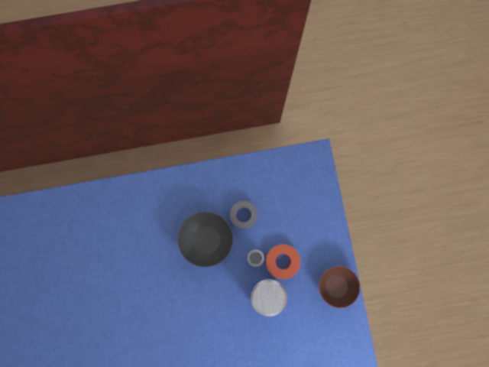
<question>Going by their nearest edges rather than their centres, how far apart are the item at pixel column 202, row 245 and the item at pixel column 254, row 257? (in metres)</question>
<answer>0.039</answer>
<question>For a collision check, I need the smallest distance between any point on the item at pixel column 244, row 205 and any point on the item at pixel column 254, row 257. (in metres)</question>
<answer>0.047</answer>
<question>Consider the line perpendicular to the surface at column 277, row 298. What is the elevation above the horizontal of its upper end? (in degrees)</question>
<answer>90</answer>
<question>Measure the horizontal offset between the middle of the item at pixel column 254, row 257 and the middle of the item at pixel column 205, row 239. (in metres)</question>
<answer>0.108</answer>
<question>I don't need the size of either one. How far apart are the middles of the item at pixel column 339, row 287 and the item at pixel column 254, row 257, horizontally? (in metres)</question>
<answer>0.175</answer>
